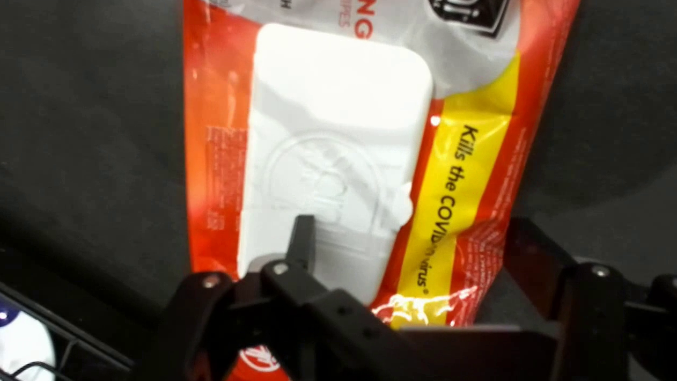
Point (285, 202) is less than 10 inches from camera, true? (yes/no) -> yes
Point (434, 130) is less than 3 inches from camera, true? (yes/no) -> no
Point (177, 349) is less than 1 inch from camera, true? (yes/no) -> no
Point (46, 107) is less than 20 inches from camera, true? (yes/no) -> yes
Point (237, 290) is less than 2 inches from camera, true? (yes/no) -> no
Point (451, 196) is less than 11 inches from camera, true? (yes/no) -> yes
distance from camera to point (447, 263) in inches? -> 6.4 inches
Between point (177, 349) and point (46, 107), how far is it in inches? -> 7.8 inches
